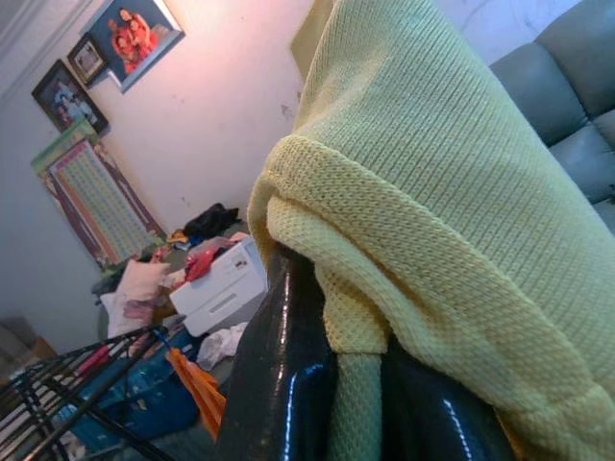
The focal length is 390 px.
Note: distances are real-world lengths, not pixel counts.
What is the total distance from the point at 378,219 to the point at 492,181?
0.026 m

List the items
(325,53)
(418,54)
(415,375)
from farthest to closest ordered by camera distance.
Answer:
(325,53)
(418,54)
(415,375)

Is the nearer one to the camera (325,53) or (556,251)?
(556,251)

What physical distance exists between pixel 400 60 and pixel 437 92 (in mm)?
12

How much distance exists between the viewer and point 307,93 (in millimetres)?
123

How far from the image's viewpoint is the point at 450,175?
7.0 cm

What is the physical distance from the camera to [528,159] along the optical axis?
0.246ft

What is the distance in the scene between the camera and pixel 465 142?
0.075 m

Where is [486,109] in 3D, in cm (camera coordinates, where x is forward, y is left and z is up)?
(7.9, -3.7, 2.5)

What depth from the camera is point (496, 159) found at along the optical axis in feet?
0.241

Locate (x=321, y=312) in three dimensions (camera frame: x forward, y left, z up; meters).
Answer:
(0.065, -0.002, -0.014)

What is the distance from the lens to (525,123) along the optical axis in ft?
0.274

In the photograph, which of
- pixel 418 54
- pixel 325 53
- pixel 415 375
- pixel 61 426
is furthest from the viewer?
pixel 61 426

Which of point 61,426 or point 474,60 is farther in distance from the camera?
point 61,426

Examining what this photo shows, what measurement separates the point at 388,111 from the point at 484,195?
0.025 m

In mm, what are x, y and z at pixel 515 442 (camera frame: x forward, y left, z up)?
(61, -33, -34)

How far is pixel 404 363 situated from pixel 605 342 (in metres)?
0.035

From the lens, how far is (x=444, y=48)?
8.5 centimetres

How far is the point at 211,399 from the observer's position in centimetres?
89.3

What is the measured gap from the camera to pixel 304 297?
6.6 centimetres

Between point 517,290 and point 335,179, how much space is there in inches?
1.34

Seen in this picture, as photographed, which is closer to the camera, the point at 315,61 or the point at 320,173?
the point at 320,173
